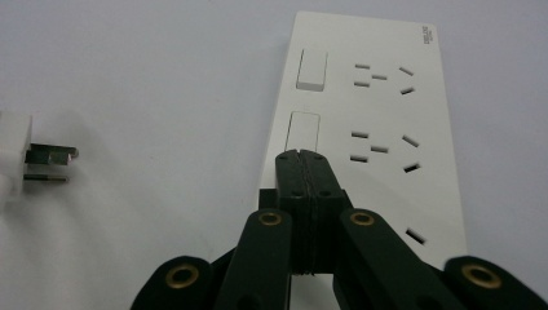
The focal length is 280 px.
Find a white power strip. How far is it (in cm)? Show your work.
Pixel: (362, 113)
Edges: (271, 129), (453, 147)
Apparent size = sqrt((453 - 271)^2 + (147 - 129)^2) = 183 px
True size ≈ 8.4 cm
Distance = focal length * true size / apparent size = 280 * 8.4 / 183 = 12.9 cm
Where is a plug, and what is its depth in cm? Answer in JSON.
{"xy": [21, 153], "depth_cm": 12.3}
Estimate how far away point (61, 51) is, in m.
0.195
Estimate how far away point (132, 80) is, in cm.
18.1
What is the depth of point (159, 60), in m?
0.189
